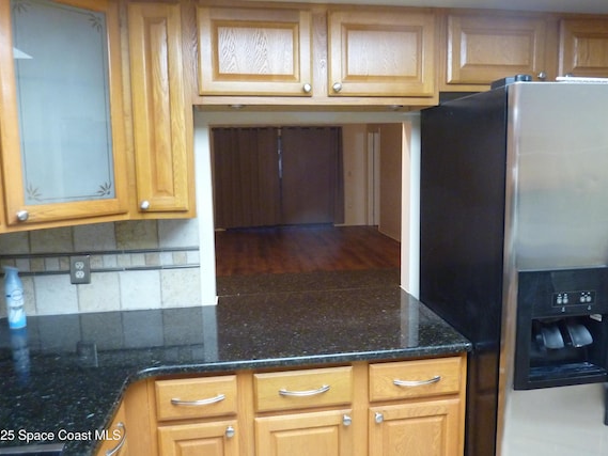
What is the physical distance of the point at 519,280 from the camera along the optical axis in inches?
55.3

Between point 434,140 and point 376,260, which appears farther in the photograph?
point 376,260

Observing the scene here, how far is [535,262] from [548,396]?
0.44m

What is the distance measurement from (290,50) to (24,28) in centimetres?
83

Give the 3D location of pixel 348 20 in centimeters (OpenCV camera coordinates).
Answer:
(16, -75, 173)

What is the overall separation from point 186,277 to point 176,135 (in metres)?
0.67

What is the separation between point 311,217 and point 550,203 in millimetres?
7260

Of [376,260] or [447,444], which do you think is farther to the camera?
[376,260]

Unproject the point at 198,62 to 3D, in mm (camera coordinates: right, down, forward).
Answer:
(-372, -583, 1694)

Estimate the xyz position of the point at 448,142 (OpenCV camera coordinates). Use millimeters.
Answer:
(550, -326, 1809)

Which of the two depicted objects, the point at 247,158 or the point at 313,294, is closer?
the point at 313,294

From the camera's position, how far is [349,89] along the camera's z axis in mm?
1762

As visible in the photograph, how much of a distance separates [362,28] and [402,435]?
1471mm

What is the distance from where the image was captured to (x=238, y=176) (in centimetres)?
843

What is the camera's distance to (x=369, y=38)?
69.1 inches

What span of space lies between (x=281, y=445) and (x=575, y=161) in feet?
4.25

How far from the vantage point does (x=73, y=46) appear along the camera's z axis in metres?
1.53

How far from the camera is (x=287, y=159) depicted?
8.53 m

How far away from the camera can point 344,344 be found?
1641mm

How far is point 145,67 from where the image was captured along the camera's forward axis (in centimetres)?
167

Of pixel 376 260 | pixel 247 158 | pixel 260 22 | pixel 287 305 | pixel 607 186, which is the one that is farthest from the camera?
pixel 247 158

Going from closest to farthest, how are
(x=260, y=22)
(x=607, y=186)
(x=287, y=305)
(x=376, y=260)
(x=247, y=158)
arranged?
(x=607, y=186) → (x=260, y=22) → (x=287, y=305) → (x=376, y=260) → (x=247, y=158)

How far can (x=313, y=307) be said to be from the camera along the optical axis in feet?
6.83
